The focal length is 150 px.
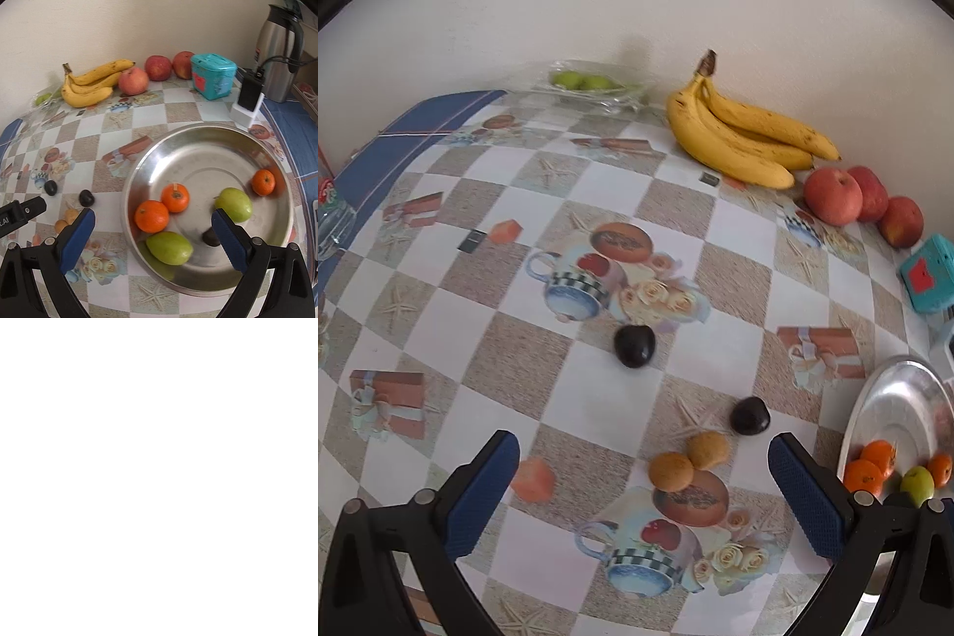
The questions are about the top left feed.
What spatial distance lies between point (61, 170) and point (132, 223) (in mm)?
196

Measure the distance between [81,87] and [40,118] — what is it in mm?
203

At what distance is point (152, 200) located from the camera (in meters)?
0.172

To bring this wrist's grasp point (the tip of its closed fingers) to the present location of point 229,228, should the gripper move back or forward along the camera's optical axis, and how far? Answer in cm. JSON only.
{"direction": "back", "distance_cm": 4.7}

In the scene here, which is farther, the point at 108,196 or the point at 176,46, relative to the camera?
the point at 176,46

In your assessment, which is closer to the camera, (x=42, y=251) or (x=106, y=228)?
(x=42, y=251)

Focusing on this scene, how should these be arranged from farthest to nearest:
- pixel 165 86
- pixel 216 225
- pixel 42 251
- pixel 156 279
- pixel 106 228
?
pixel 165 86 → pixel 106 228 → pixel 156 279 → pixel 216 225 → pixel 42 251

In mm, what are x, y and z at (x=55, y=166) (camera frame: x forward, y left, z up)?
(262, 217, -13)

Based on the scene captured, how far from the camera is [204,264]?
0.487ft

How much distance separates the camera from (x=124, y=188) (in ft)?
0.600

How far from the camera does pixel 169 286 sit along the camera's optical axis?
0.116 meters

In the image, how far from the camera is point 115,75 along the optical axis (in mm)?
341

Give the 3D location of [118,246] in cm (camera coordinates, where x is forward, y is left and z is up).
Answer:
(17.4, 5.4, -11.8)

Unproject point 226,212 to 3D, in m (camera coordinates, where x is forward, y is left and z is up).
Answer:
(0.152, -0.078, -0.060)

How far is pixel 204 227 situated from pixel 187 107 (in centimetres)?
22.7

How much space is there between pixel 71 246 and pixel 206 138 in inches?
8.68

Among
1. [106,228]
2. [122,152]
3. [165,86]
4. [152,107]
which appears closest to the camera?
[106,228]

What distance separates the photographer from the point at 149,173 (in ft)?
0.689

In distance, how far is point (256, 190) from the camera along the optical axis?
0.569ft

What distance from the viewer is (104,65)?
327 millimetres

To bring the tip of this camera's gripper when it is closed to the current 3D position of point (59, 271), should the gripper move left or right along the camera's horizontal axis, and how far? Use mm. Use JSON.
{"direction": "left", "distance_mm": 38}

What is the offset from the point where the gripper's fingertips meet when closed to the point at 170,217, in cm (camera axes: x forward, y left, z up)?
(6.2, -2.1, -3.3)

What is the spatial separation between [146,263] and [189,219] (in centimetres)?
8.1

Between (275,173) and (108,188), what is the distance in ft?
0.848

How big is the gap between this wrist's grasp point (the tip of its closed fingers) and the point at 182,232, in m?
0.078

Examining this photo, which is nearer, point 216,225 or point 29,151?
point 216,225

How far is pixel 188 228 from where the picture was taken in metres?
0.177
